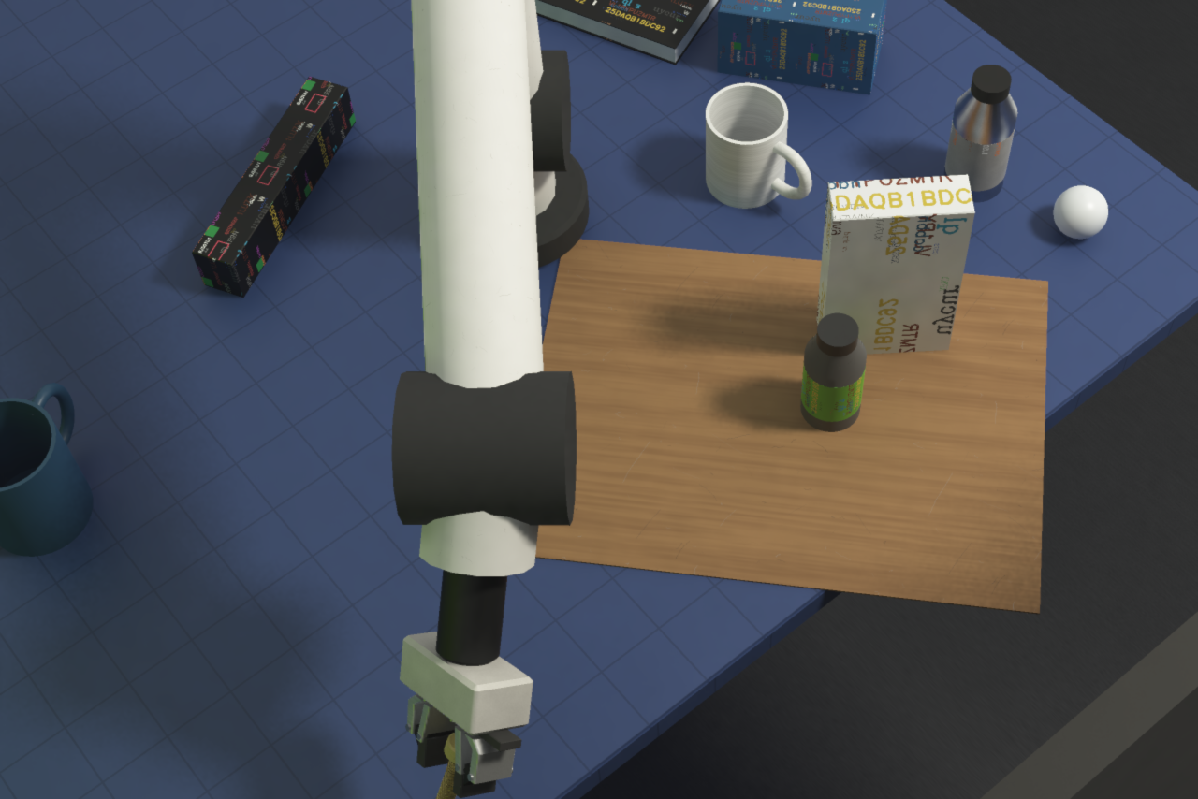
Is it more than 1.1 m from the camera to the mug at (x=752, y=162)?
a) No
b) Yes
b) Yes
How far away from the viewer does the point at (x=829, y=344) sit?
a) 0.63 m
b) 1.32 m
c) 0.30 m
b) 1.32 m
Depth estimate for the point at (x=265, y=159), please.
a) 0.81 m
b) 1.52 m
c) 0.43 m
b) 1.52 m
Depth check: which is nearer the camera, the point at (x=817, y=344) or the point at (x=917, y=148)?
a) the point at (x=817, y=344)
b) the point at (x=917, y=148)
a) the point at (x=817, y=344)
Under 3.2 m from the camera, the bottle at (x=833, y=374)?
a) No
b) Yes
b) Yes
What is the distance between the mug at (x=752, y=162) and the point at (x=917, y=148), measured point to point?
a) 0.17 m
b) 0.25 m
a) 0.17 m
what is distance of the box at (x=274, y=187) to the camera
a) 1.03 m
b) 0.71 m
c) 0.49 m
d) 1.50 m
d) 1.50 m
